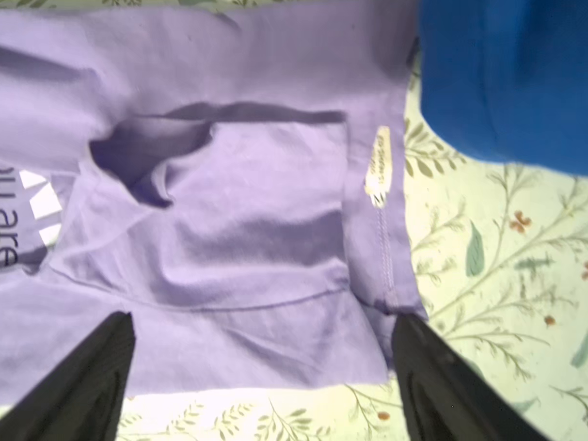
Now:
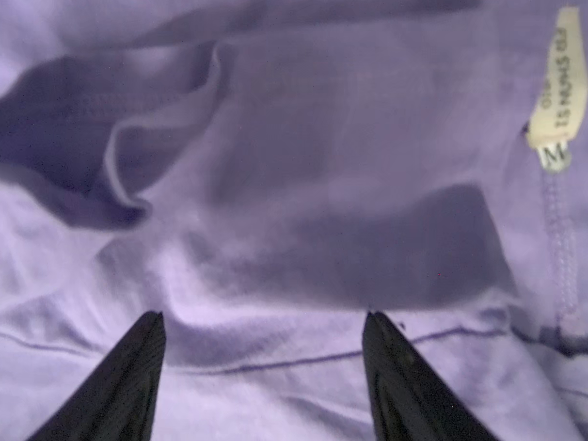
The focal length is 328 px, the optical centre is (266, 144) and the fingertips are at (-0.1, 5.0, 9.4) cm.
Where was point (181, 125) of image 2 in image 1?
[187, 161]
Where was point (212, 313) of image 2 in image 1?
[188, 271]
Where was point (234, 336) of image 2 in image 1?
[198, 291]
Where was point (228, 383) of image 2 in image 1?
[192, 318]
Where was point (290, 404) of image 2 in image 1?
[228, 334]
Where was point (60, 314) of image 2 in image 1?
[96, 265]
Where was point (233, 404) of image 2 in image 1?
[193, 334]
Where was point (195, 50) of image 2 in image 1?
[201, 125]
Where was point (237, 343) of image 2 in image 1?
[200, 295]
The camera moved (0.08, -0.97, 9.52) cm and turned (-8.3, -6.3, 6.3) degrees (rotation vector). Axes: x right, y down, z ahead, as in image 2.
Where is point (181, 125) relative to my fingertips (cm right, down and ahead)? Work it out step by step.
In image 1: (187, 161)
Lens distortion: small
Corrected for the turn = (187, 161) rotated by (8.3, 6.3, -6.3) degrees = (224, 120)
Shift in x = 224 - 181 = 43 px
Pixels from centre = 224 - 266 = -42 px
Depth = (focal length * move right - pixels from centre * move ahead) / shift = (328 * 0.08 - (-42) * 9.52) / 43 = (26.24 - (-399.84)) / 43 = 426.08 / 43 = 9.9 cm
Right of the camera = (x - centre x) * depth / focal length = (181 - 266) * 9.9 / 328 = -2.6 cm
Down from the camera = (y - centre y) * depth / focal length = (125 - 144) * 9.9 / 328 = -0.6 cm
From the fingertips = (right, down, depth) - fingertips = (-2.6, -0.6, 9.9) - (-0.1, 5.0, 9.4) = (-2.5, -5.6, 0.5) cm
If I closed now, would that point be between the fingertips? no
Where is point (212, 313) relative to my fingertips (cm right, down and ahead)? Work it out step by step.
In image 1: (188, 271)
Lens distortion: small
Corrected for the turn = (188, 271) rotated by (8.3, 6.3, -6.3) degrees = (239, 223)
Shift in y = 223 - 313 = -90 px
Pixels from centre = 223 - 144 = 79 px
Depth = (focal length * move down - pixels from centre * move ahead) / shift = (328 * (-0.97) - 79 * 9.52) / (-90) = (-318.16 - 752.08) / (-90) = -1070.24 / (-90) = 11.9 cm
Right of the camera ~ -2.0 cm
Down from the camera ~ 5.8 cm
From the fingertips = (right, down, depth) - fingertips = (-2.0, 5.8, 11.9) - (-0.1, 5.0, 9.4) = (-1.9, 0.8, 2.5) cm
If I closed now, would that point be between the fingertips? no
